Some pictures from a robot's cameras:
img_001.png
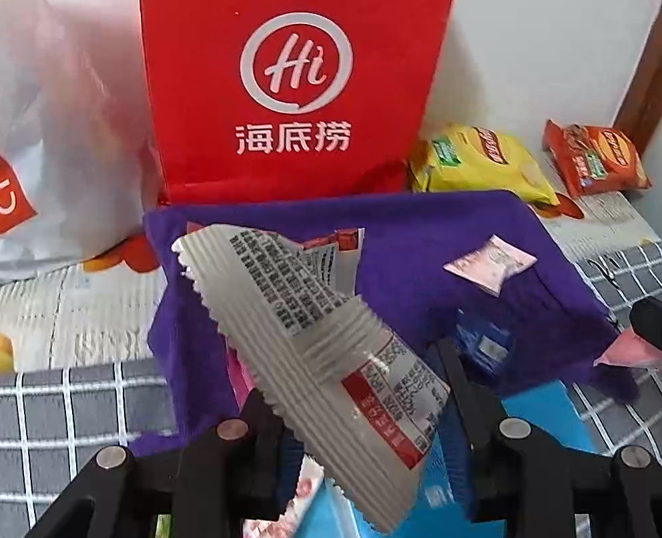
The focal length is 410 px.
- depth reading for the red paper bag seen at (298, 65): 11.0 in.
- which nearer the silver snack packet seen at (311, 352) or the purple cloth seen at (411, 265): The silver snack packet.
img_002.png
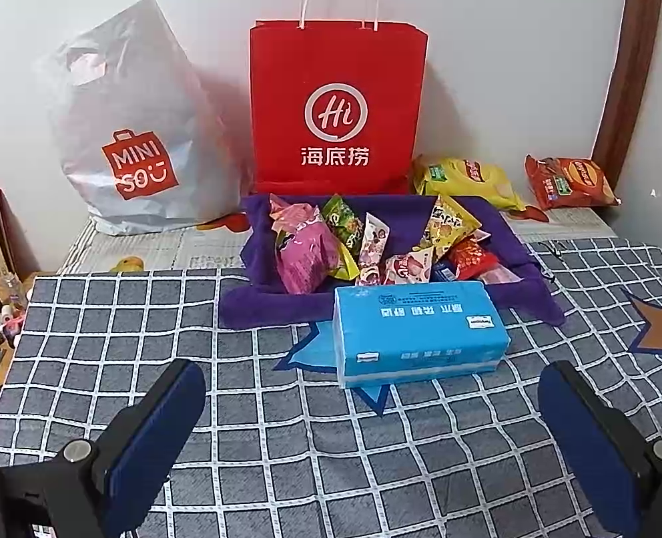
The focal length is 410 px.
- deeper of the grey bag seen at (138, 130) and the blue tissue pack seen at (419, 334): The grey bag.
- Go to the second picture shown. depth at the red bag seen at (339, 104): 20.3 in.
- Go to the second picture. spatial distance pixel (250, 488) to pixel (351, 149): 17.5 in.
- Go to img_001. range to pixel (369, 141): 13.4 in.
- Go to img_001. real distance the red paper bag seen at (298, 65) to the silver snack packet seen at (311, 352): 10.3 in.
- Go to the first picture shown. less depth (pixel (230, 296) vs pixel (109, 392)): Pixel (230, 296).
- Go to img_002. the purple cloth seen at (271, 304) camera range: 16.2 in.
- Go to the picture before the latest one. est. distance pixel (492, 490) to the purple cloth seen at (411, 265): 11.7 in.
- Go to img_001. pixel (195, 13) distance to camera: 8.9 in.
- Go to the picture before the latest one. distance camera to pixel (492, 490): 2.5 in.
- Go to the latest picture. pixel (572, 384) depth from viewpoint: 3.5 in.
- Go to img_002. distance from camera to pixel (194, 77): 18.9 in.
